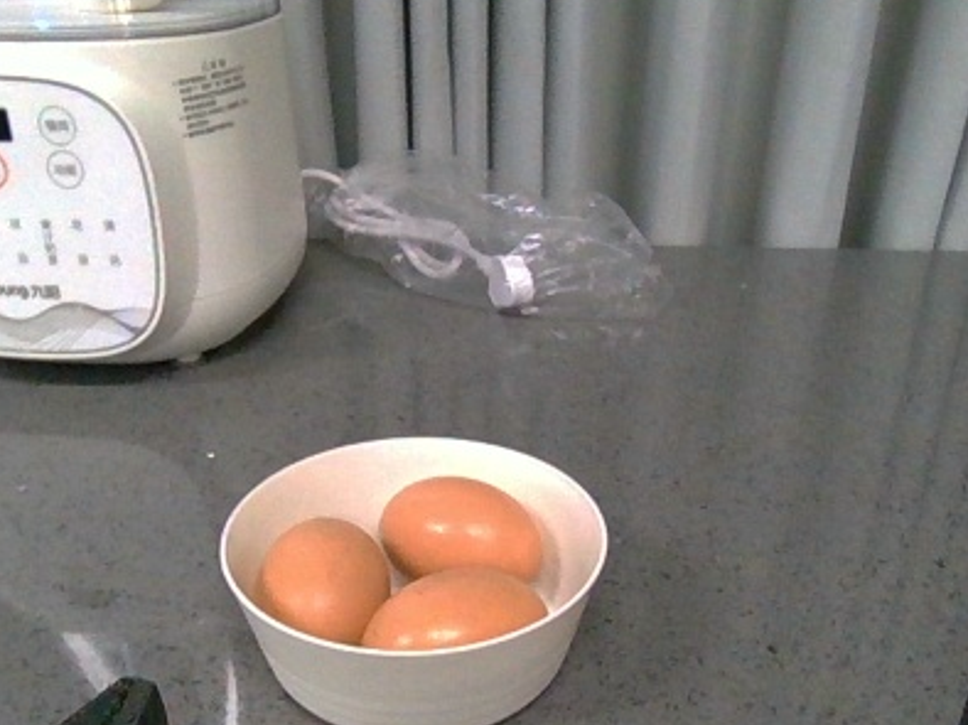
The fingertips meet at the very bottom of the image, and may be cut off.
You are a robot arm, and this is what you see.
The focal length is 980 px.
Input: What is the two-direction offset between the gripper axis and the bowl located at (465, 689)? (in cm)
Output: Go 0.8 centimeters left and 11.3 centimeters down.
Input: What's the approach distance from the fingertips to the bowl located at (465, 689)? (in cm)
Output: Approximately 12.9 centimeters.
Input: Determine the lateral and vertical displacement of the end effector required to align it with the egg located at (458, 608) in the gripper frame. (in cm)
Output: The gripper should go 1.0 centimeters left and 9.7 centimeters down.
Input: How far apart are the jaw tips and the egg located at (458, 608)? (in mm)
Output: It measures 175 millimeters.
